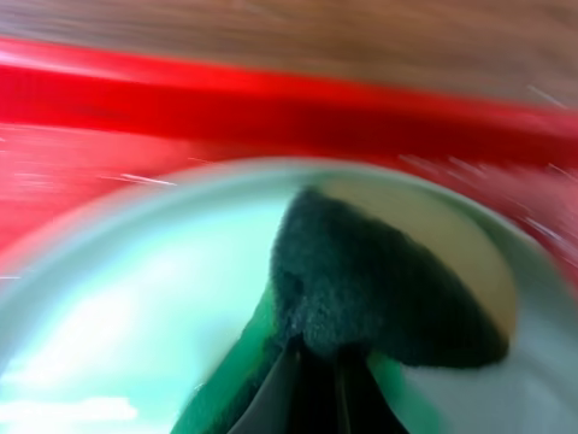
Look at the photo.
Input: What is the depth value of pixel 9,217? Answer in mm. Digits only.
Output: 95
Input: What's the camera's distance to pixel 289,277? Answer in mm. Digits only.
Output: 97
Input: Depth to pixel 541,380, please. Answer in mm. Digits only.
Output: 119
